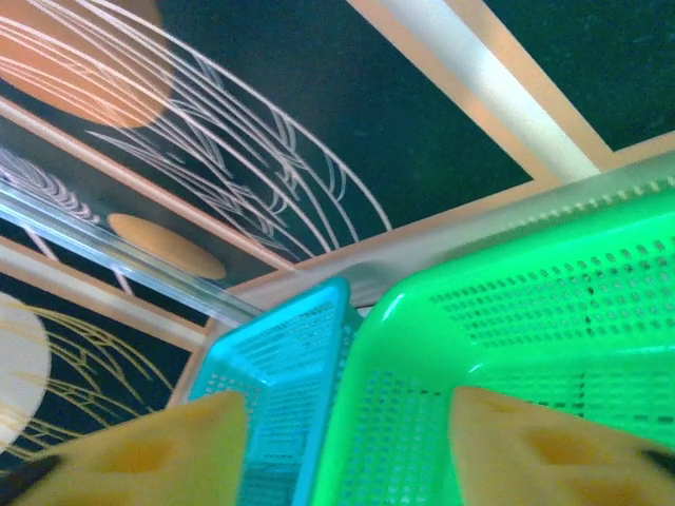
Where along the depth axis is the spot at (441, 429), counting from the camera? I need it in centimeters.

about 32.4 cm

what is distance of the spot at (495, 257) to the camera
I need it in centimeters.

about 25.6 cm

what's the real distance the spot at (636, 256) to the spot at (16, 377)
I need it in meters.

about 0.715 m

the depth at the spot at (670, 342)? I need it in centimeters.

about 23.5 cm

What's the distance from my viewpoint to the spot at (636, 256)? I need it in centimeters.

about 20.8 cm

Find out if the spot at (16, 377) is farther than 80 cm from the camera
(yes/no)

no

